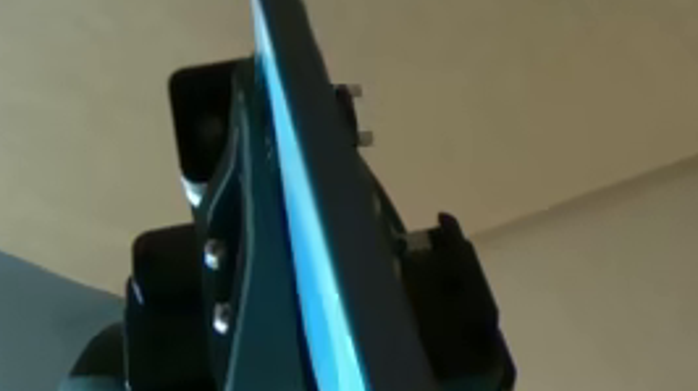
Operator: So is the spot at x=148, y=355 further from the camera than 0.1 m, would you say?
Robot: yes
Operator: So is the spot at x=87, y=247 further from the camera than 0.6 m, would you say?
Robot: yes
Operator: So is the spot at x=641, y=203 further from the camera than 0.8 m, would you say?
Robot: yes
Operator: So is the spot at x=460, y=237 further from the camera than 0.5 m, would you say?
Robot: no
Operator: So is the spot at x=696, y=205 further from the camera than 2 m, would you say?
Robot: no
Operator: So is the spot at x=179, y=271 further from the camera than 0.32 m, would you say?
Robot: no
